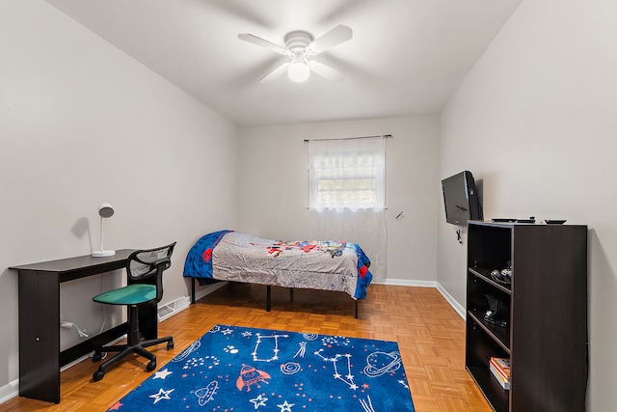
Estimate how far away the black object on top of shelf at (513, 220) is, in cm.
174.0
